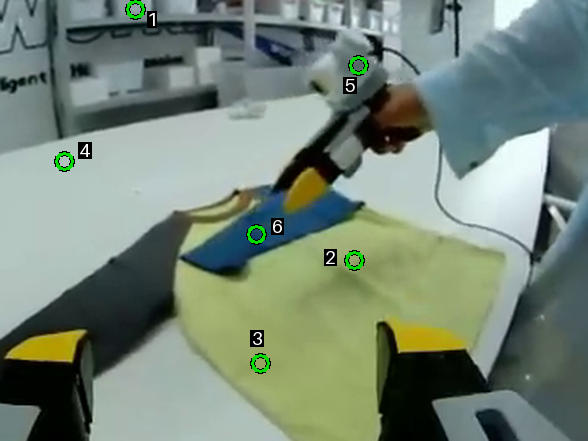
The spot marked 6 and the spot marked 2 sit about 13.5 cm from each other.
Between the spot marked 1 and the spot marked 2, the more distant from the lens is the spot marked 1.
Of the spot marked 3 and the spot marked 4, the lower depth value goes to the spot marked 3.
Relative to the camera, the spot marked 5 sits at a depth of 32.4 cm.
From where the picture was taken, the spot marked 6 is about 46.4 cm away.
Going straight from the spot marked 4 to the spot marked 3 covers 74.4 cm.
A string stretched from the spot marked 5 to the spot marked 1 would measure 213.2 cm.
